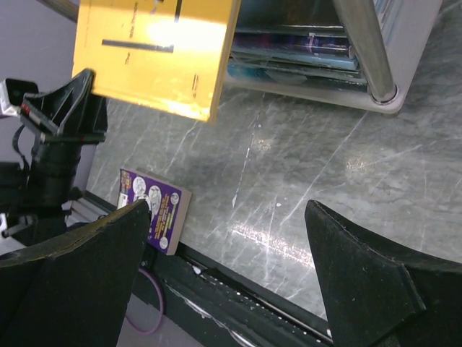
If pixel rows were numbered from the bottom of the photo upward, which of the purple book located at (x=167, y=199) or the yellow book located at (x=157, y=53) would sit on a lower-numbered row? The purple book.
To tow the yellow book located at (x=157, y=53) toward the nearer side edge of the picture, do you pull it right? No.
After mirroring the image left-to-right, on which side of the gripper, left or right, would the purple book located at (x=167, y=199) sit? Right.
